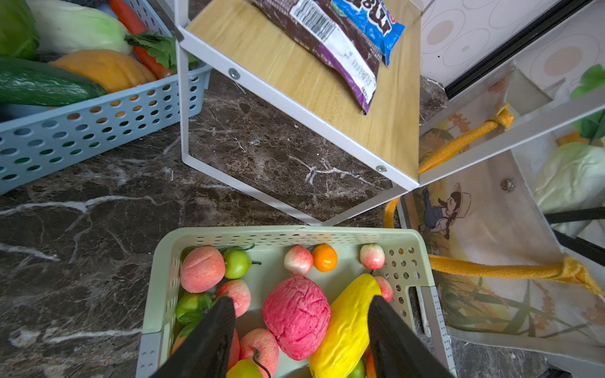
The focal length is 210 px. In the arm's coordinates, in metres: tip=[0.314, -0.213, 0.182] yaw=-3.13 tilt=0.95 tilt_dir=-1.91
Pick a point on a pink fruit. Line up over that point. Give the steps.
Pink fruit: at (202, 269)
Spot straight below the gripper: (230, 297)
Error right in the image ≈ -0.035 m
Error up in the image ≈ 0.023 m
Image right, in the arm's axes = (cos(yaw), sin(yaw)) = (cos(-3.13), sin(-3.13)) = (-1.000, -0.012)
Image up, in the arm's axes = (-sin(yaw), cos(yaw)) = (0.012, -1.000)
Move = error right × image right + error up × image up = -0.035 × (-1.000, -0.012) + 0.023 × (0.012, -1.000) = (0.035, -0.023) m
Goal = tip + move = (0.314, -0.213) + (0.035, -0.023) = (0.349, -0.236) m
Distance to move = √(0.035² + (-0.023)²) = 0.042 m
Lined up before moving (within 0.02 m)? 0.042 ≥ 0.02, so no
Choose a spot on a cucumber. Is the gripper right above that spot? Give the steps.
Cucumber: at (64, 88)
Spot straight below the gripper: (230, 297)
Error right in the image ≈ -0.149 m
Error up in the image ≈ 0.136 m
Image right, in the arm's axes = (cos(yaw), sin(yaw)) = (cos(-3.13), sin(-3.13)) = (-1.000, -0.012)
Image up, in the arm's axes = (-sin(yaw), cos(yaw)) = (0.012, -1.000)
Move = error right × image right + error up × image up = -0.149 × (-1.000, -0.012) + 0.136 × (0.012, -1.000) = (0.151, -0.134) m
Goal = tip + move = (0.314, -0.213) + (0.151, -0.134) = (0.465, -0.347) m
Distance to move = √(0.151² + (-0.134)²) = 0.202 m
Lined up (within 0.02 m)? 0.202 ≥ 0.02, so no
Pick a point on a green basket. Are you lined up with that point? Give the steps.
Green basket: at (406, 271)
Spot straight below the gripper: (230, 297)
Error right in the image ≈ 0.214 m
Error up in the image ≈ 0.026 m
Image right, in the arm's axes = (cos(yaw), sin(yaw)) = (cos(-3.13), sin(-3.13)) = (-1.000, -0.012)
Image up, in the arm's axes = (-sin(yaw), cos(yaw)) = (0.012, -1.000)
Move = error right × image right + error up × image up = 0.214 × (-1.000, -0.012) + 0.026 × (0.012, -1.000) = (-0.214, -0.029) m
Goal = tip + move = (0.314, -0.213) + (-0.214, -0.029) = (0.100, -0.242) m
Distance to move = √((-0.214)² + (-0.029)²) = 0.216 m
Lined up (within 0.02 m)? 0.216 ≥ 0.02, so no
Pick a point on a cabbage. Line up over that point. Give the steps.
Cabbage: at (74, 28)
Spot straight below the gripper: (230, 297)
Error right in the image ≈ -0.182 m
Error up in the image ≈ 0.227 m
Image right, in the arm's axes = (cos(yaw), sin(yaw)) = (cos(-3.13), sin(-3.13)) = (-1.000, -0.012)
Image up, in the arm's axes = (-sin(yaw), cos(yaw)) = (0.012, -1.000)
Move = error right × image right + error up × image up = -0.182 × (-1.000, -0.012) + 0.227 × (0.012, -1.000) = (0.185, -0.225) m
Goal = tip + move = (0.314, -0.213) + (0.185, -0.225) = (0.499, -0.438) m
Distance to move = √(0.185² + (-0.225)²) = 0.291 m
Lined up before moving (within 0.02 m)? 0.291 ≥ 0.02, so no
